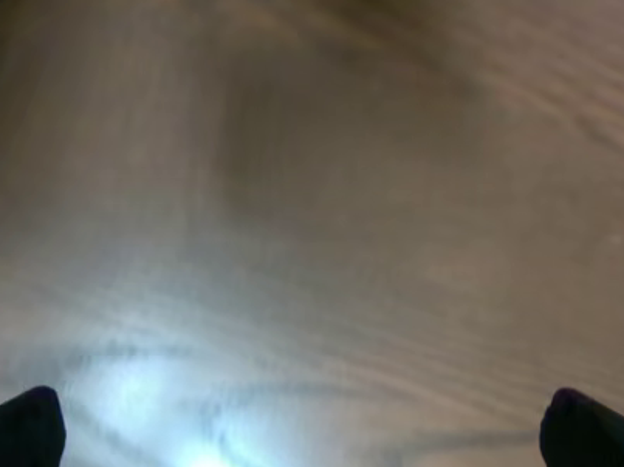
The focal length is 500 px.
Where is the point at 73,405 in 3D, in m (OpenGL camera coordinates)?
(-0.130, -0.094, -0.268)

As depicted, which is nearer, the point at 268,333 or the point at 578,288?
the point at 268,333

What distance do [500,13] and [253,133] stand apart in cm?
16.2

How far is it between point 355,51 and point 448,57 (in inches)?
2.16

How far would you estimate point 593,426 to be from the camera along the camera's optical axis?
0.262ft

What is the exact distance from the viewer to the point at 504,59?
0.297m

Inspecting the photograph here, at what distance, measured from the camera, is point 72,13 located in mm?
262

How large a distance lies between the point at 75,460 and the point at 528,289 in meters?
0.278

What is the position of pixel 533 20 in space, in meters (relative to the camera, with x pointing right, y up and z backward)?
(0.131, 0.126, -0.299)

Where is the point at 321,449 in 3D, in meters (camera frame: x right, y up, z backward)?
(0.005, -0.125, -0.289)

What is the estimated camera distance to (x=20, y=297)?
26.2cm

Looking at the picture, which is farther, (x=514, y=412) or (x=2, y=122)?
(x=514, y=412)

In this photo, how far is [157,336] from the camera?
273mm

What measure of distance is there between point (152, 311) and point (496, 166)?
21.4 cm

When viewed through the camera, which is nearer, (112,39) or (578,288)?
(112,39)

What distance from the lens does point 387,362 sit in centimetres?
29.3

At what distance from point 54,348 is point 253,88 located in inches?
6.98

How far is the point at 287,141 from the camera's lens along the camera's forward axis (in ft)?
0.920

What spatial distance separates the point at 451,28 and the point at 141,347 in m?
0.251

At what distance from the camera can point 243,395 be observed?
0.923 feet

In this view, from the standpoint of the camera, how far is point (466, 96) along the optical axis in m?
0.295
